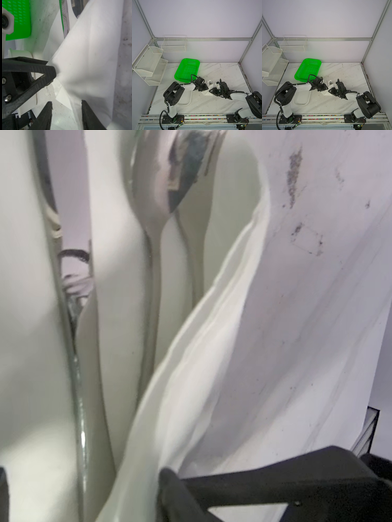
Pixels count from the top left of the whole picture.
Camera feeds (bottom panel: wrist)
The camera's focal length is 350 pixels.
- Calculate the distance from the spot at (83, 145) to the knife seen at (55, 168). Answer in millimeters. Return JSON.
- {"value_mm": 11}
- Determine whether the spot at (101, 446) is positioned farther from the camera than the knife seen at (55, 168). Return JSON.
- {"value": true}
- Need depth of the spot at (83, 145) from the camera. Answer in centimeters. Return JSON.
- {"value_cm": 8.7}
